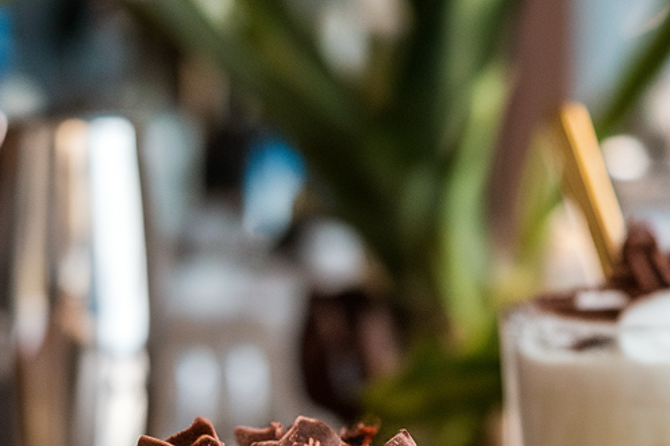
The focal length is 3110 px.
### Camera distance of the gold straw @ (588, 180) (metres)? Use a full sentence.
The z-distance from the camera to the gold straw @ (588, 180) is 0.602 m.

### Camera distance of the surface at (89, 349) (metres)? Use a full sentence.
The z-distance from the camera to the surface at (89, 349) is 0.756 m.

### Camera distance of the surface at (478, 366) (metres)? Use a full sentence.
The z-distance from the camera to the surface at (478, 366) is 0.715 m.

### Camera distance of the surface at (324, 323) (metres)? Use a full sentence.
The z-distance from the camera to the surface at (324, 323) is 0.861 m.

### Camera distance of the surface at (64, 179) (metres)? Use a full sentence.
The z-distance from the camera to the surface at (64, 179) is 0.747 m.

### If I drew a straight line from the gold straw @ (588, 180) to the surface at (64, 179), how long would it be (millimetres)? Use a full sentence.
The real-world distance between the gold straw @ (588, 180) and the surface at (64, 179) is approximately 184 mm.

